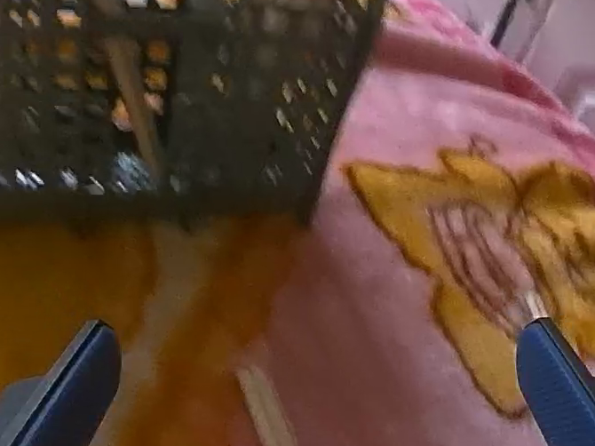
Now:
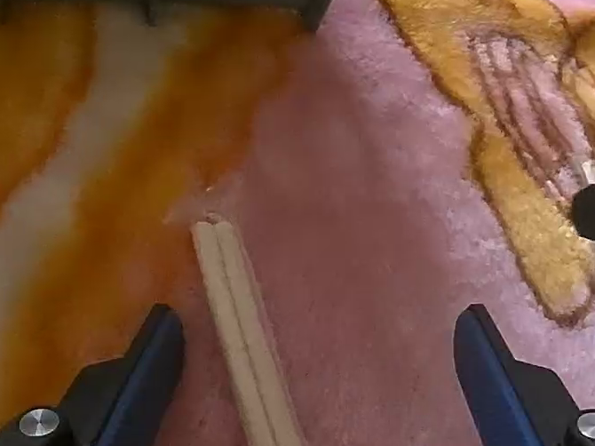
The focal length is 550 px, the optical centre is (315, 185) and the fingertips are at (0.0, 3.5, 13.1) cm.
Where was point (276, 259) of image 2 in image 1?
[296, 394]
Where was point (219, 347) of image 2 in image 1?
out of view
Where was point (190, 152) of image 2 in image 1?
[229, 324]
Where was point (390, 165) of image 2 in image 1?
[372, 322]
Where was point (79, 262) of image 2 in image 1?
[163, 403]
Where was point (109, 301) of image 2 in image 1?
[187, 427]
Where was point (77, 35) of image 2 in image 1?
[139, 243]
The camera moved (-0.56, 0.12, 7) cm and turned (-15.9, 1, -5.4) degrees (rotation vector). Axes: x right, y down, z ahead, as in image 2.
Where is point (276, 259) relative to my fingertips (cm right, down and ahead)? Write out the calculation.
Same point in image 1: (296, 394)
Lens distortion: too large to triangulate
Depth by eye ≈ 13.6 cm
Right of the camera = (x − centre x) × depth / focal length = (276 − 315) × 13.6 / 550 = -1.0 cm
Down from the camera = (y − centre y) × depth / focal length = (259 − 185) × 13.6 / 550 = 1.8 cm
Offset = (right, down, depth) − fingertips = (-1.0, 1.8, 13.6) − (0.0, 3.5, 13.1) = (-1.0, -1.7, 0.5) cm
Between the fingers? maybe
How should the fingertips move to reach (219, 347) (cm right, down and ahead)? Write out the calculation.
Same point in image 1: out of view, so can't triangulate
Depth by eye ≈ 11.9 cm
Right of the camera ≈ -2.2 cm
Down from the camera ≈ 3.7 cm
Offset = (right, down, depth) − fingertips = (-2.2, 3.7, 11.9) − (0.0, 3.5, 13.1) = (-2.2, 0.2, -1.2) cm
Between the fingers? maybe
